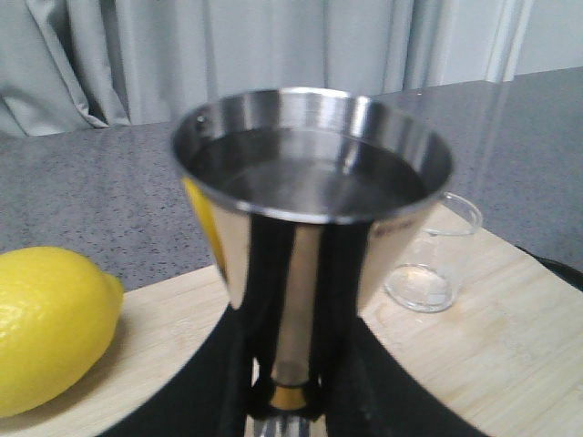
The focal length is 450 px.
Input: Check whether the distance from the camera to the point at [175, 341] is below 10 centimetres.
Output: no
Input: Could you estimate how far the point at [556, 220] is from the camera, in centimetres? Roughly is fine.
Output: 41
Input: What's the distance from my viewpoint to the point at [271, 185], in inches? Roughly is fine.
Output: 4
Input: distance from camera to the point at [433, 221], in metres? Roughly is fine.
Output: 0.36
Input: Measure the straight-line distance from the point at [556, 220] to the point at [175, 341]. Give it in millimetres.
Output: 354
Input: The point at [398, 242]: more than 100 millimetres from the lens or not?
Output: no
